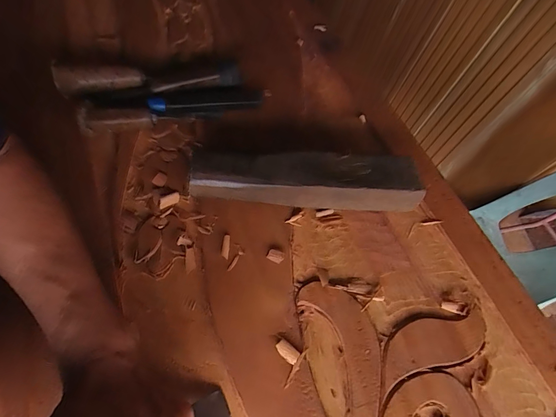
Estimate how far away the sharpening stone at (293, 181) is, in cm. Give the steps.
Opposite edges: (190, 174), (423, 184)
Physical span ≈ 27.2 cm
Span in the image = √((423 - 190)² + (184 - 174)²) = 233 px
Focal length ≈ 340 px
Distance = focal length · physical span / span in the image = 340 · 27.2 / 233 = 39.7 cm
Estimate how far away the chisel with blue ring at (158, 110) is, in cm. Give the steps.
Opposite edges: (77, 117), (262, 98)
Physical span ≈ 24.6 cm
Span in the image = √((262 - 77)² + (117 - 98)²) = 186 px
Distance = focal length · physical span / span in the image = 340 · 24.6 / 186 = 45.0 cm
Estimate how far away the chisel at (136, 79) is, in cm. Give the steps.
Opposite edges: (54, 80), (240, 78)
Physical span ≈ 25.3 cm
Span in the image = √((240 - 54)² + (80 - 78)²) = 186 px
Distance = focal length · physical span / span in the image = 340 · 25.3 / 186 = 46.2 cm
